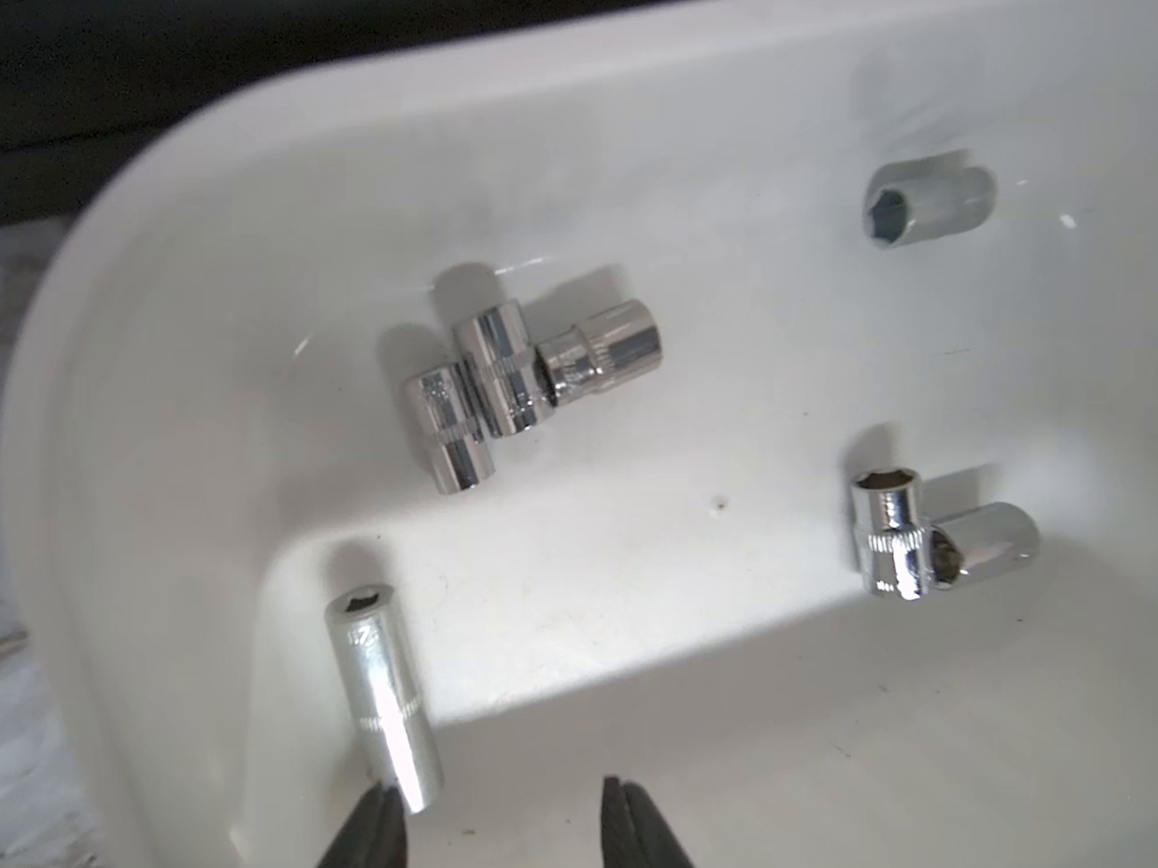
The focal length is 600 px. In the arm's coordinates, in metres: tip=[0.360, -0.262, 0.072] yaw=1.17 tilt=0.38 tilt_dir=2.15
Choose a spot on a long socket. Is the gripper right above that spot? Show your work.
Long socket: at (384, 698)
Spot straight below the gripper: (458, 654)
Gap right in the picture ≈ -0.019 m
Gap up in the picture ≈ -0.005 m
Picture right, in the arm's axes = (cos(yaw), sin(yaw)) = (cos(1.17), sin(1.17)) = (0.390, 0.921)
Picture up, in the arm's axes = (-sin(yaw), cos(yaw)) = (-0.921, 0.390)
Move = gap right · picture right + gap up · picture up = -0.019 · (0.390, 0.921) + (-0.005) · (-0.921, 0.390) = (-0.003, -0.019) m
Target = tip + move = (0.360, -0.262) + (-0.003, -0.019) = (0.357, -0.281) m
Distance to move = √((-0.003)² + (-0.019)²) = 0.019 m
Lined up (within 0.02 m)? 0.019 < 0.02, so yes
